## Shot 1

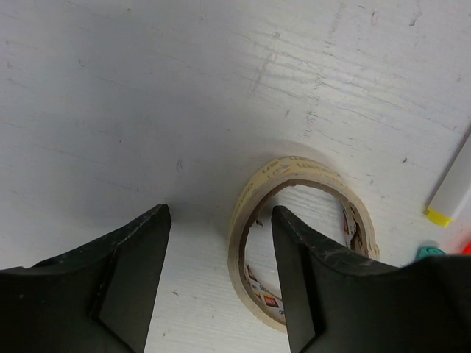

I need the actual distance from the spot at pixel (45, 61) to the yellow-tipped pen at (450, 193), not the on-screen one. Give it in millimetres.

204 mm

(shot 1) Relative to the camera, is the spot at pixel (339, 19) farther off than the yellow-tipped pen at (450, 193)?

no

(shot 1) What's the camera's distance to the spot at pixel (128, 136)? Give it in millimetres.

137 mm

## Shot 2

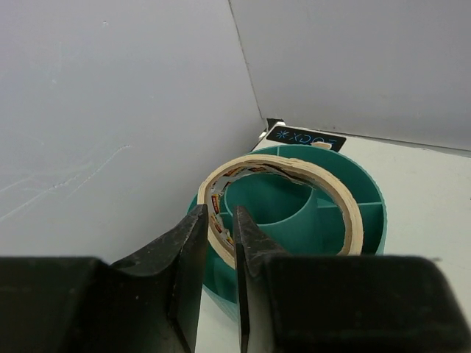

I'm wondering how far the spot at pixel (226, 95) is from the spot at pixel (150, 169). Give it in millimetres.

156 mm

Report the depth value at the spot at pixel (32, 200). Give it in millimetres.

260 mm

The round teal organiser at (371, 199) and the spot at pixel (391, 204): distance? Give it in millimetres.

108 mm

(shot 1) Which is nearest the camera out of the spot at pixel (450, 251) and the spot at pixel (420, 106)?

the spot at pixel (420, 106)

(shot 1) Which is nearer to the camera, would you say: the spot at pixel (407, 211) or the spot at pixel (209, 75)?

the spot at pixel (209, 75)

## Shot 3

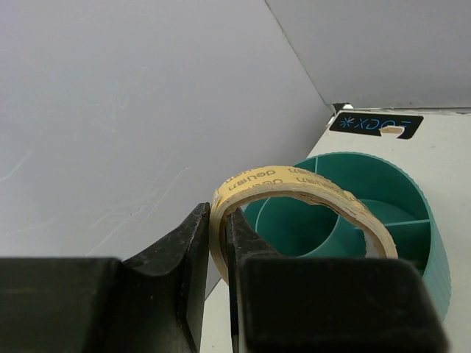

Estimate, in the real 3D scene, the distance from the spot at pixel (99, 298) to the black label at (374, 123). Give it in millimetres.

386 mm

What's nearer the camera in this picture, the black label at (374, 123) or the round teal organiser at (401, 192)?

the round teal organiser

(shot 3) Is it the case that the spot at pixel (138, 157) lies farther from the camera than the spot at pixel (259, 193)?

yes

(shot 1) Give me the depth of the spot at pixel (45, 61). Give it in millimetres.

124 mm

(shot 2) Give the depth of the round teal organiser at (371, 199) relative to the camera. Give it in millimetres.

209 mm

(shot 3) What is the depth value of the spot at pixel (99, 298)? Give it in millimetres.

35 mm

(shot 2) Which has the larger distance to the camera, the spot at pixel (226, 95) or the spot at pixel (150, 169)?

the spot at pixel (226, 95)

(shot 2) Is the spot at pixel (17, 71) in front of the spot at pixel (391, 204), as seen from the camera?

yes

